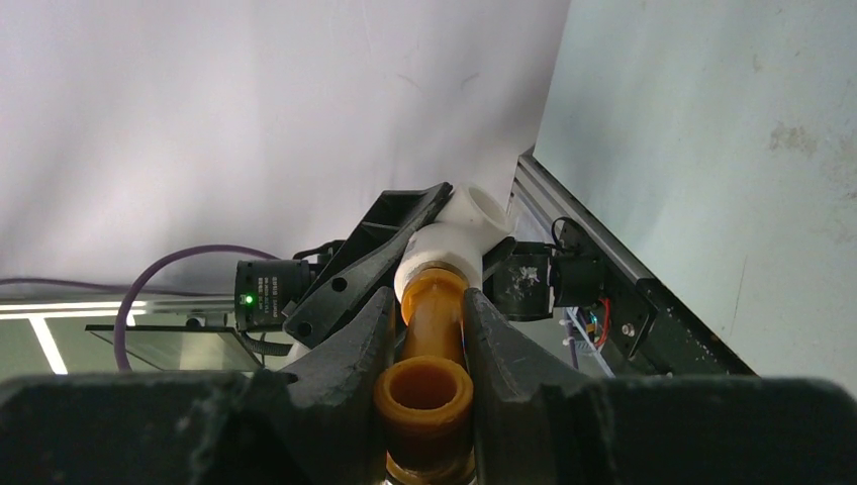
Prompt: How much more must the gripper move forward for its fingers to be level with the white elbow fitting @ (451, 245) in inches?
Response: 1.3 inches

